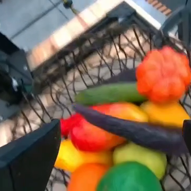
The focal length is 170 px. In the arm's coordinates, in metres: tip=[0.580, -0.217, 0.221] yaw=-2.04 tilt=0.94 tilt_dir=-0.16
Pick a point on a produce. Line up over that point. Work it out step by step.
Produce: pixel (120, 125)
Spot straight below the gripper: (158, 160)
Error right in the image ≈ -0.034 m
Error up in the image ≈ 0.036 m
Image right, in the arm's axes = (cos(yaw), sin(yaw)) = (cos(-2.04), sin(-2.04)) = (-0.452, -0.892)
Image up, in the arm's axes = (-sin(yaw), cos(yaw)) = (0.892, -0.452)
Move = error right · image right + error up · image up = -0.034 · (-0.452, -0.892) + 0.036 · (0.892, -0.452) = (0.047, 0.014) m
Goal = tip + move = (0.580, -0.217) + (0.047, 0.014) = (0.627, -0.203) m
Distance to move = √(0.047² + 0.014²) = 0.049 m
Lined up already (within 0.02 m)? 0.049 ≥ 0.02, so no
